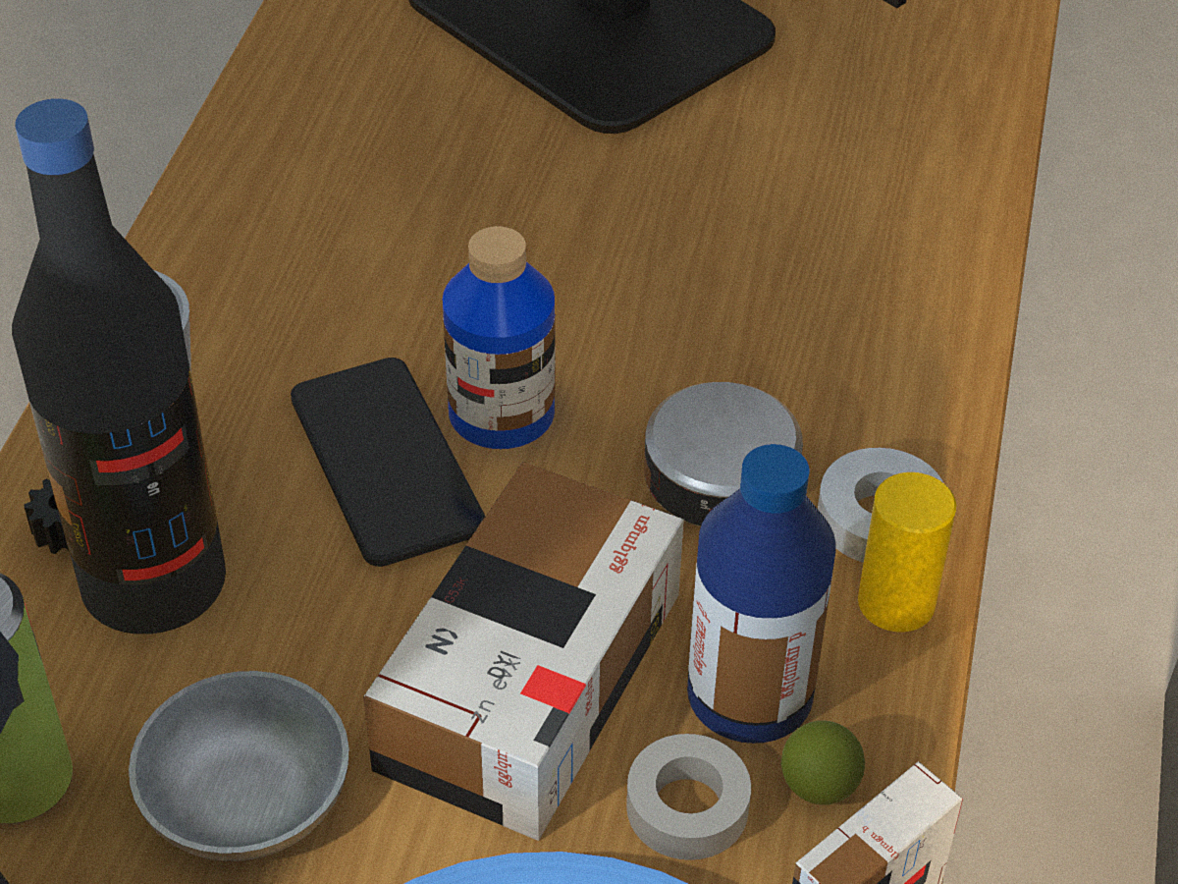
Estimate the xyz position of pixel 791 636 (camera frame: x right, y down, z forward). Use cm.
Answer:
(9.4, 9.1, 96.7)

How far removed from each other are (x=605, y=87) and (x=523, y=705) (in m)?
0.54

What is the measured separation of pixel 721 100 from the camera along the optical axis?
1.38 meters

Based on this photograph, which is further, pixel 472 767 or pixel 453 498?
pixel 453 498

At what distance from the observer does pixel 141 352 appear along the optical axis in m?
0.94

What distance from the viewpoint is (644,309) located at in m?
1.24

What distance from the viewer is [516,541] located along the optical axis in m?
1.03

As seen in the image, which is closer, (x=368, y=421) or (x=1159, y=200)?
(x=368, y=421)

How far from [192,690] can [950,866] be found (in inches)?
47.06

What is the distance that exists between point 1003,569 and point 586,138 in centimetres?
109.8

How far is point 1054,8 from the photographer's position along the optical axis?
1.45 meters

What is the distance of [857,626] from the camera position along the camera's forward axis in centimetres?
107.6

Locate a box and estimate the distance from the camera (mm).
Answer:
(524, 649), 985 mm

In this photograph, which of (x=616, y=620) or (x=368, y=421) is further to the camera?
(x=368, y=421)

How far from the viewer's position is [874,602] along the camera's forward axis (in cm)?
106.5

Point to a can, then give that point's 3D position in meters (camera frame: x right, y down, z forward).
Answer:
(710, 444), at (0.065, 0.001, 1.115)

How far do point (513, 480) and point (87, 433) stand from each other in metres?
0.22

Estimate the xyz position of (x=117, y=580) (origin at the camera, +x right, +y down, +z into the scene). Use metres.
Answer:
(-0.235, 0.069, 1.036)

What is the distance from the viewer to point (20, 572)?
1.09m
